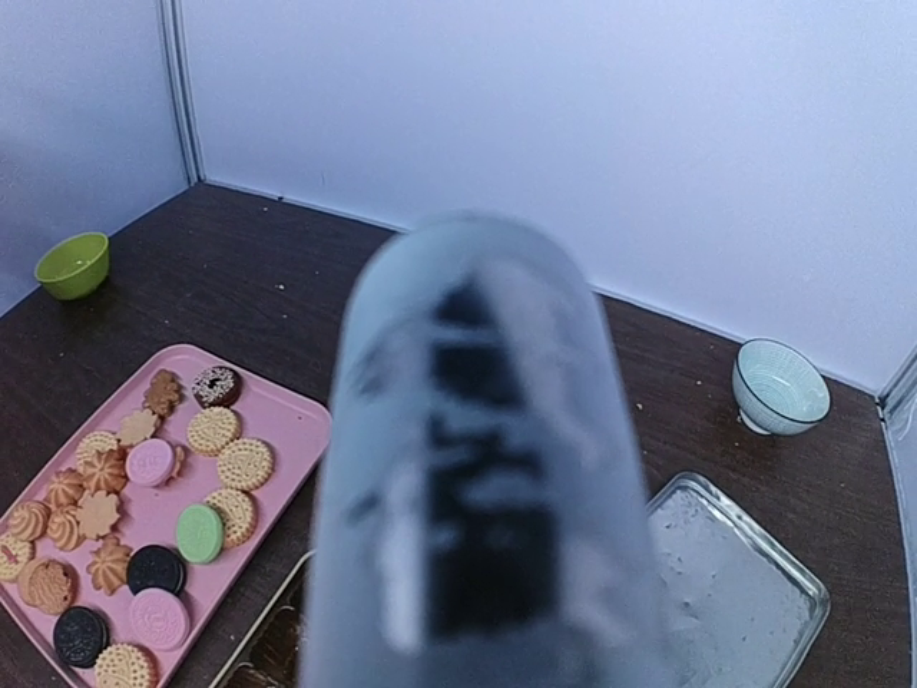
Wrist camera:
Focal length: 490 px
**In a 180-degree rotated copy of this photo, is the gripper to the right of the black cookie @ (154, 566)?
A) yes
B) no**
B)

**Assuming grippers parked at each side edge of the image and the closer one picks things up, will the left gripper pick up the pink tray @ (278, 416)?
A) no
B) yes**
B)

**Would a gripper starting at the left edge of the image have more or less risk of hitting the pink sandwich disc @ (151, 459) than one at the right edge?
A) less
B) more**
B)

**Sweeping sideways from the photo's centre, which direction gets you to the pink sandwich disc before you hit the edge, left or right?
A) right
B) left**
B)

